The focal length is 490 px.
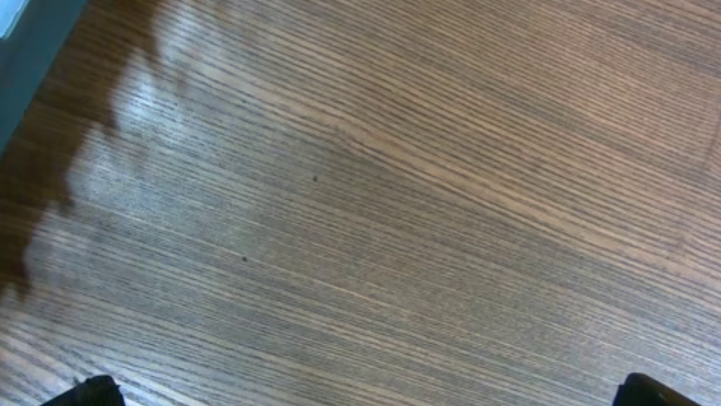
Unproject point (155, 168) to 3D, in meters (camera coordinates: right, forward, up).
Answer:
(-0.086, 0.209, 0.014)

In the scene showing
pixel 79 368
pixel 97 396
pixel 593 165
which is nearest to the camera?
pixel 97 396

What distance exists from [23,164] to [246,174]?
9.1cm

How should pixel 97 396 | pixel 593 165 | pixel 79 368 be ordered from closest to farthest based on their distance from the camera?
pixel 97 396 < pixel 79 368 < pixel 593 165

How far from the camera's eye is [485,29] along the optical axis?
226mm

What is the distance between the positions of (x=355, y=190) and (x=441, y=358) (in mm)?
81

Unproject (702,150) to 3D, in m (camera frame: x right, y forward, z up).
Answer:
(0.160, 0.226, 0.024)

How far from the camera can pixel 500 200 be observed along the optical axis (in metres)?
0.22

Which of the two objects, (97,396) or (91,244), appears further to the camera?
(91,244)

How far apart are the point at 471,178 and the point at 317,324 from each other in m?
0.09

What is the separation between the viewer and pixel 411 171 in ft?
0.71

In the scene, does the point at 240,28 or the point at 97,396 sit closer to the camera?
the point at 97,396

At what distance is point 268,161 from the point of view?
213mm

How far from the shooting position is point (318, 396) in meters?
0.20

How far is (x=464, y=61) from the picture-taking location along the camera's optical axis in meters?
0.22

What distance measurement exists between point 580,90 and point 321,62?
0.389ft

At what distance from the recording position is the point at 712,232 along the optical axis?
0.727ft

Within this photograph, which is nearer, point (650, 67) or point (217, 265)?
point (217, 265)

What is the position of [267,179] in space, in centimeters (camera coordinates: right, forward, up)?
(-4.0, 21.2, 1.0)

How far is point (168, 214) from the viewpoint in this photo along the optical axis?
0.21 meters

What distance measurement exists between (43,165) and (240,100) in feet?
0.28

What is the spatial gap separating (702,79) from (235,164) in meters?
0.22

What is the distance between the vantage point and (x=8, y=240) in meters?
0.20
